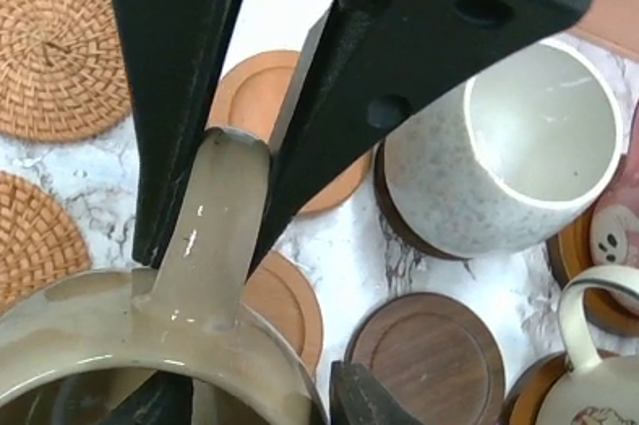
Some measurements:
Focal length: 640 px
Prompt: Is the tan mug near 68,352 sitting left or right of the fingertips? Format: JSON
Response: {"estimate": "left"}

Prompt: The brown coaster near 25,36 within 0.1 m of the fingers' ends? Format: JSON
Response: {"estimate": false}

